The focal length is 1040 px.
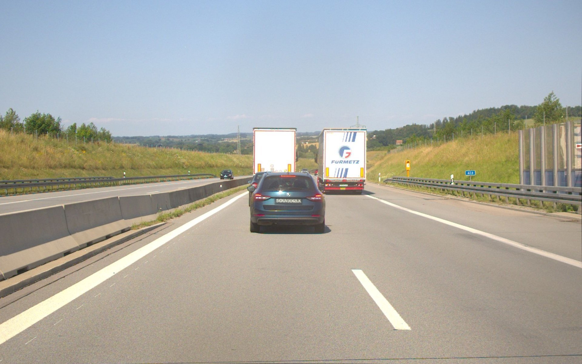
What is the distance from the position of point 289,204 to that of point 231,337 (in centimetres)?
1312

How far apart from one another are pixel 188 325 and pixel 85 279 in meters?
4.48

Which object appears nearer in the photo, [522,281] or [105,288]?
[105,288]

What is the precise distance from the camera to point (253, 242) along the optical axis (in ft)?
69.6

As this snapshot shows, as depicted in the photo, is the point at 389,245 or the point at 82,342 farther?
the point at 389,245

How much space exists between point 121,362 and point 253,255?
10.1 m

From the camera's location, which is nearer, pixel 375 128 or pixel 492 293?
pixel 492 293

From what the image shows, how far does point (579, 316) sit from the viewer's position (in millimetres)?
10908

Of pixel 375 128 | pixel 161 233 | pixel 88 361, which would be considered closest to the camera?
pixel 88 361

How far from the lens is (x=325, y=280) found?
1422 cm

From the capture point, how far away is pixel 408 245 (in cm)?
2095

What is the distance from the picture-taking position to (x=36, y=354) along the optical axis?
8413 mm

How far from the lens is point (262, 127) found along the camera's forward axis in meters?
61.0

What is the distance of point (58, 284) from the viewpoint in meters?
13.6

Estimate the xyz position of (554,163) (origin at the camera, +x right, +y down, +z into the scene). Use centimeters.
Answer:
(1091, -58, 4274)

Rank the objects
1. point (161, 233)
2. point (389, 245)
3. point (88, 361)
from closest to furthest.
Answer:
point (88, 361) → point (389, 245) → point (161, 233)

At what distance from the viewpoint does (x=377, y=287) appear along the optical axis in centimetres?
1341

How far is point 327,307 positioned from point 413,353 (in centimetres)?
285

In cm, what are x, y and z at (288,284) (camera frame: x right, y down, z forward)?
(0, 138, 1362)

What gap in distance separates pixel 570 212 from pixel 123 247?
1904cm

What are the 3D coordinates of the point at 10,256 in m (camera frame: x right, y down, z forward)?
(-3.65, 1.01, 13.63)

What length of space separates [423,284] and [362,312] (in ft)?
10.1

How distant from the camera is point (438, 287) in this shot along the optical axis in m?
13.5
